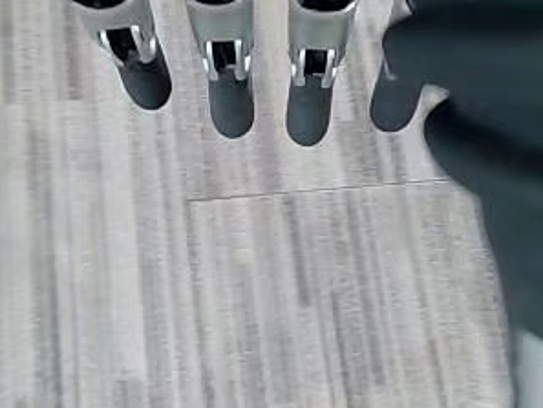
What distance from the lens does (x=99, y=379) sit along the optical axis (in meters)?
0.57

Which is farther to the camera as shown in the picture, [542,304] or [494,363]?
[494,363]

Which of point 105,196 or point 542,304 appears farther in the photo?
point 105,196

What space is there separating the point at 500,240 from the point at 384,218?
0.58 m

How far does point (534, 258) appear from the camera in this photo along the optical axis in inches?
2.70

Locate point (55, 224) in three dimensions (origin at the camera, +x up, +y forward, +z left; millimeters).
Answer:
(-22, 601, 225)

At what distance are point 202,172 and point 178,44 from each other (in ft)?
0.51

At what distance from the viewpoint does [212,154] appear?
0.64 meters

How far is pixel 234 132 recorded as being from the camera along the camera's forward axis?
7.62 inches

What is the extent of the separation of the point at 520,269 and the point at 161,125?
1.955 ft

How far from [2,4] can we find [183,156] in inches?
10.46

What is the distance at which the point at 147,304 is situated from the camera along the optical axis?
0.59 meters

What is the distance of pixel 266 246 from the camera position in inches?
24.34

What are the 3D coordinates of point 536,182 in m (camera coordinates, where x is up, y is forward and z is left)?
(0.002, 0.063, -0.029)

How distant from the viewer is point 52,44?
25.58 inches

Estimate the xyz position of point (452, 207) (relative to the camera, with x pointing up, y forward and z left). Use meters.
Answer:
(-0.005, 0.653, -0.209)

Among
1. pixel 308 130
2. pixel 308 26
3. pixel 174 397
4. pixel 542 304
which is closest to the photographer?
pixel 542 304

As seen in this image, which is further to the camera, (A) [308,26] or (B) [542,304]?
(A) [308,26]

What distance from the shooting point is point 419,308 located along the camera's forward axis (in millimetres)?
619

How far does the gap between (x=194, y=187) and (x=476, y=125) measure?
0.57 metres

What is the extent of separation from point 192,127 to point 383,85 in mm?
515

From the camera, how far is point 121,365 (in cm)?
57.3

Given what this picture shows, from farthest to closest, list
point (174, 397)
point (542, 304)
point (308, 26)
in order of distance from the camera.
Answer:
1. point (174, 397)
2. point (308, 26)
3. point (542, 304)
